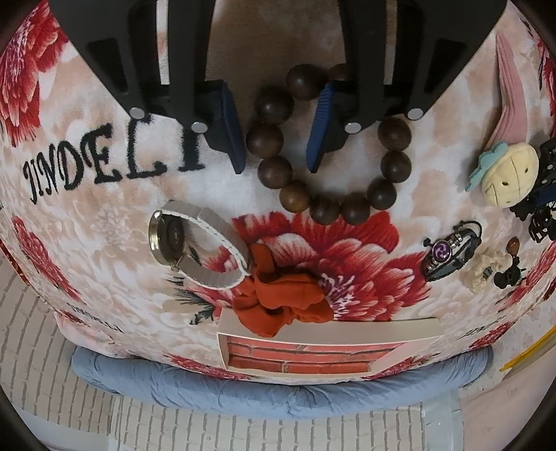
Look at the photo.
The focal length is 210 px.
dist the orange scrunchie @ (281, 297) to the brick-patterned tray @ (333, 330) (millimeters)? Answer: 121 millimetres or so.
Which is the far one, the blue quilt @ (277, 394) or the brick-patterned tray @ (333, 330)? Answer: I'd go with the blue quilt.
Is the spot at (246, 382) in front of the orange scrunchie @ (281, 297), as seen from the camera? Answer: No
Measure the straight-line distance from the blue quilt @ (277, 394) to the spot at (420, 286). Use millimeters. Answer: 649 millimetres or so.
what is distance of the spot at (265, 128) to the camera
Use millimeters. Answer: 98 millimetres, roughly.
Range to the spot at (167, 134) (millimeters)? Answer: That's 107 millimetres.
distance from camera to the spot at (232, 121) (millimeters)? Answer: It's roughly 79 millimetres from the lens.
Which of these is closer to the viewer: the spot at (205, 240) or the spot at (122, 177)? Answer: The spot at (122, 177) is the nearer one.
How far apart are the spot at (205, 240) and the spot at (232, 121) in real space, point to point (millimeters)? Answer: About 111 millimetres.
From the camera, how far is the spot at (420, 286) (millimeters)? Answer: Somewhere near 189 millimetres.
